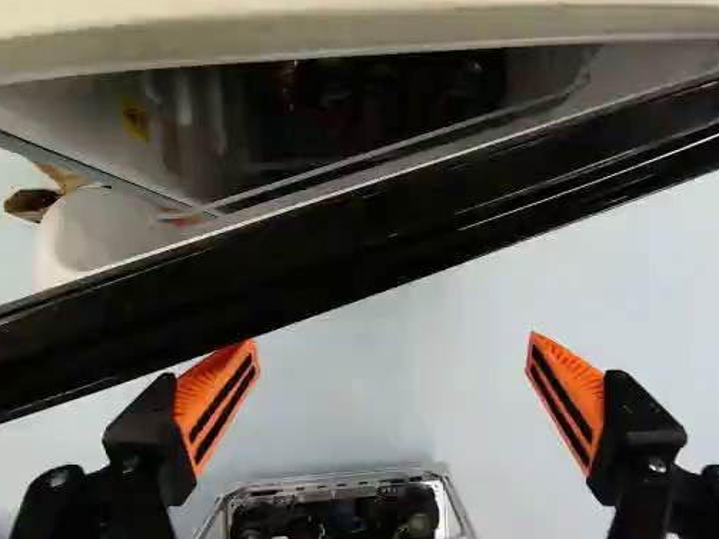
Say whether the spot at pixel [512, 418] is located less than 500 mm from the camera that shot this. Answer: No
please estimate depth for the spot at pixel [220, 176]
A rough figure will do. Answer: Maybe 425 mm.
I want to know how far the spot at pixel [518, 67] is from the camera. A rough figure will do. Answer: 418 mm from the camera.
